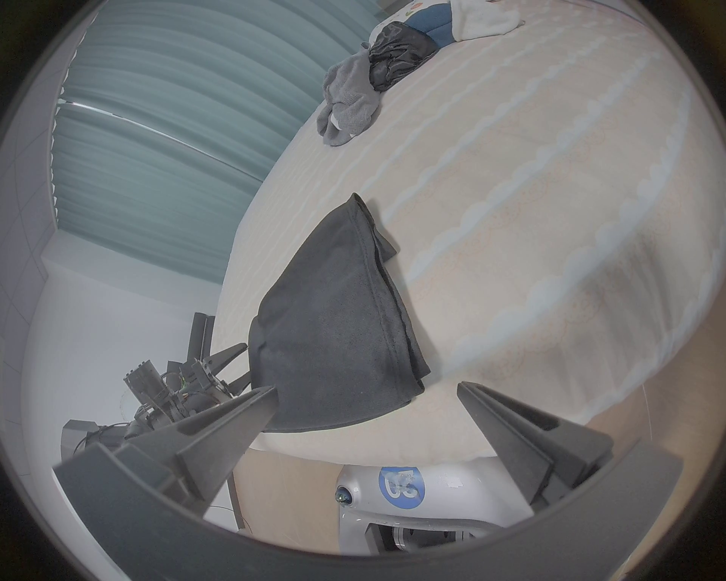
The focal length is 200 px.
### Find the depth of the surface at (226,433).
around 5.2 cm

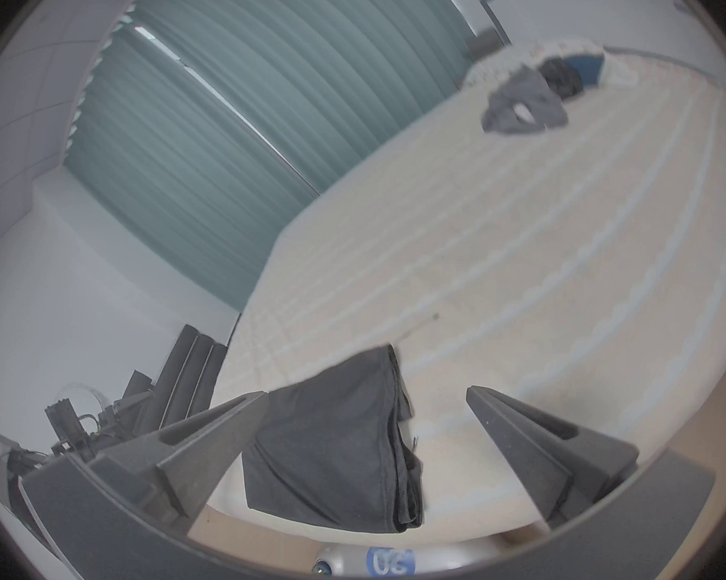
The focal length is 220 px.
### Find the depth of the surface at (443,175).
around 46.0 cm

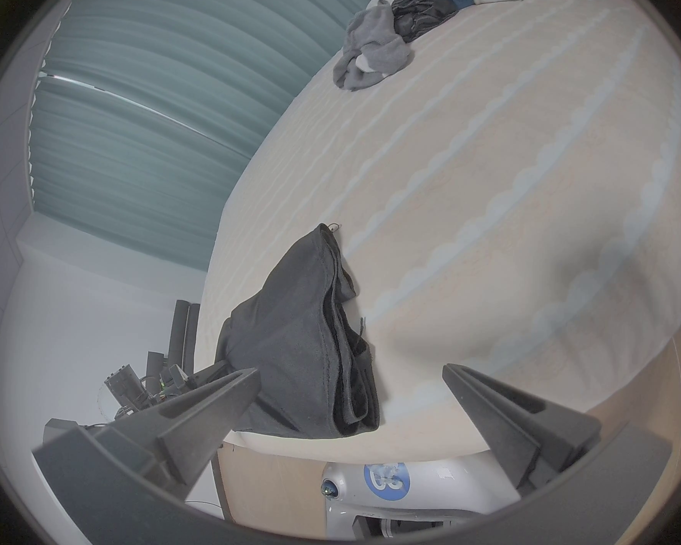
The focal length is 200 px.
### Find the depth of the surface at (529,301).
around 8.5 cm

